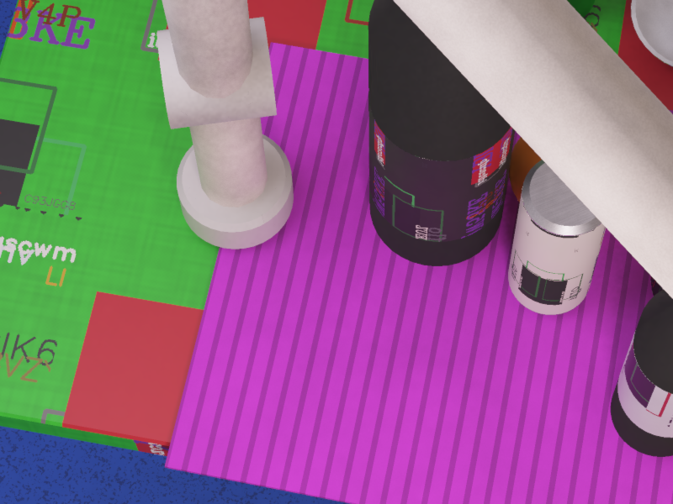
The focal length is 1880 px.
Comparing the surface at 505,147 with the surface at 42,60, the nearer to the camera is the surface at 505,147.
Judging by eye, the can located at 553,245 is 110.4 cm from the camera.
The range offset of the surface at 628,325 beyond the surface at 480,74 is 55.4 cm.
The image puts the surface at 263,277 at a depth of 122.1 cm.
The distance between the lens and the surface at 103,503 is 207.9 cm.
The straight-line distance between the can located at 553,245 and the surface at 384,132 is 12.1 cm.
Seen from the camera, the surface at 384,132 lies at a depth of 108.4 cm.
